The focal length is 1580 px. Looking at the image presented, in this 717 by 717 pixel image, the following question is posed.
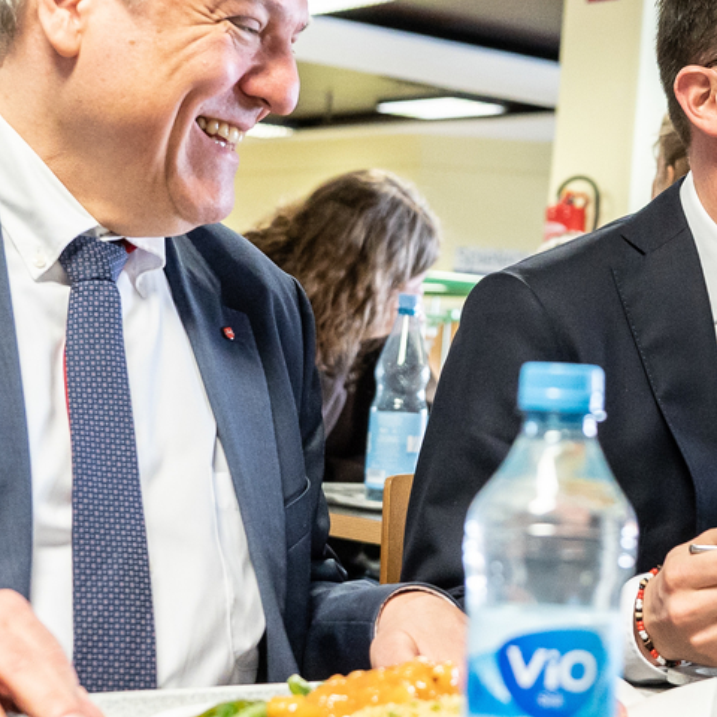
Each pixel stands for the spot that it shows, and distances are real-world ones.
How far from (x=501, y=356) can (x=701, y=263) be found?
0.96ft

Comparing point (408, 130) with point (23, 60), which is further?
point (408, 130)

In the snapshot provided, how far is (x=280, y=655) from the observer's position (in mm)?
1526

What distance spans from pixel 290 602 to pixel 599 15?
4.30 metres

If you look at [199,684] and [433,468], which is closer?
[199,684]

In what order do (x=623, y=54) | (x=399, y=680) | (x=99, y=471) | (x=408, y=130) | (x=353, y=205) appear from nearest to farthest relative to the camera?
(x=399, y=680)
(x=99, y=471)
(x=353, y=205)
(x=623, y=54)
(x=408, y=130)

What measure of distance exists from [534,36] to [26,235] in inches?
388

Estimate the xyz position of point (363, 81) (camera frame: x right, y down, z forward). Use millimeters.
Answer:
(46, -2285, 13016)

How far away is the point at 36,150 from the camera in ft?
5.13

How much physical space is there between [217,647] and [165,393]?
0.25m

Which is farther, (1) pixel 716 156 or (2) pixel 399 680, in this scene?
(1) pixel 716 156

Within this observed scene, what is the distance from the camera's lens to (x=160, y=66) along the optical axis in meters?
1.51

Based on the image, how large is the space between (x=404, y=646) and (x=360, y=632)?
0.74ft

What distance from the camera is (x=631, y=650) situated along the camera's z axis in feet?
4.69

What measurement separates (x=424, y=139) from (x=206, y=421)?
44.6 feet

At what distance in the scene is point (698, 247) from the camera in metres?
1.94

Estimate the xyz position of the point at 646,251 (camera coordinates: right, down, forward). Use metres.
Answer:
(0.35, -0.13, 1.92)

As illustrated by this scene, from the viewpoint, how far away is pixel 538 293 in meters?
1.84

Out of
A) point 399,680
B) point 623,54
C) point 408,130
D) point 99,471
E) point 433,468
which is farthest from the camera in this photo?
point 408,130

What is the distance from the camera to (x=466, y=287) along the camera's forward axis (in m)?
4.97

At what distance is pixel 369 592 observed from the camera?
1.58 m

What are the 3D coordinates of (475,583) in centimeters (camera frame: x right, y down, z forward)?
(6, 11, 75)

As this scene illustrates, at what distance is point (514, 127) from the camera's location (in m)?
14.3
